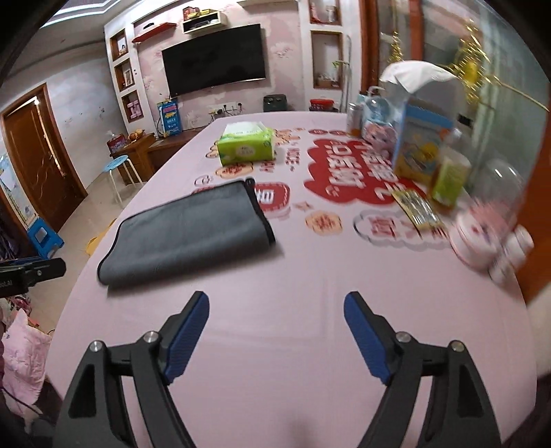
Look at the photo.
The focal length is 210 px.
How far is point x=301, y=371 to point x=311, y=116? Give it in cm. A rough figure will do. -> 88 cm
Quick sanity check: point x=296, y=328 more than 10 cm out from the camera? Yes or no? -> yes
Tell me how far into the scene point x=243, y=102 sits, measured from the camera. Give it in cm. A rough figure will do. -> 188 cm
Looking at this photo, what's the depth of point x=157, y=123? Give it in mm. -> 2026 mm
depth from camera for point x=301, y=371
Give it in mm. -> 185 mm
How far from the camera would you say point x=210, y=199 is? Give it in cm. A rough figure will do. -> 38 cm
